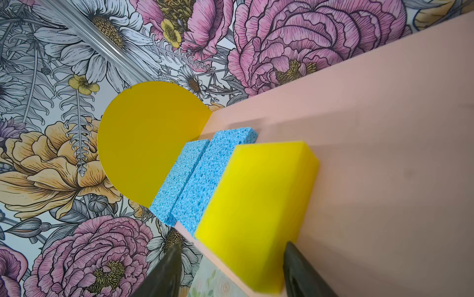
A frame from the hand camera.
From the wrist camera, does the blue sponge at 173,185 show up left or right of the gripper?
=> Easy: left.
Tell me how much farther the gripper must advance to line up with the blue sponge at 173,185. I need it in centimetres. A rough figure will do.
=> 14 centimetres forward.
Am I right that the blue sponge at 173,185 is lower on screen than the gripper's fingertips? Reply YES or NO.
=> NO.
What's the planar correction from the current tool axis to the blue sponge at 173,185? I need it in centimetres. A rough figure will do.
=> Aligning the claw with the blue sponge at 173,185 in the tool frame takes 8 centimetres left and 6 centimetres down.
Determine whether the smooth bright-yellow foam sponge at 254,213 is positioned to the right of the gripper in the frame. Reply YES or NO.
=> YES
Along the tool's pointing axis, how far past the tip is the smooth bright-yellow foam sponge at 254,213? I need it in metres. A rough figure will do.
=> The smooth bright-yellow foam sponge at 254,213 is 0.02 metres ahead.
